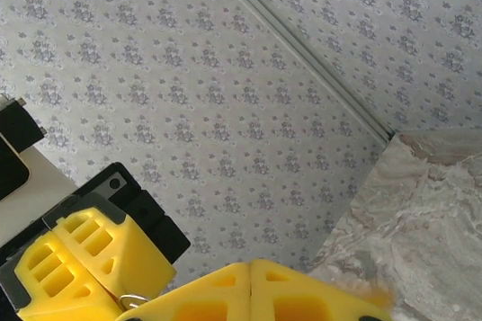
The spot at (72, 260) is 19.5 inches above the table.
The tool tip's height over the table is 18.2 inches.
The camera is 20.1 inches above the table.
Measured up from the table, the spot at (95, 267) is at 19.2 inches.
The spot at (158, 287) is 18.3 inches above the table.
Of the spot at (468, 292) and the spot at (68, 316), the spot at (68, 316) is higher.
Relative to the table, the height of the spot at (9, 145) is 21.5 inches.
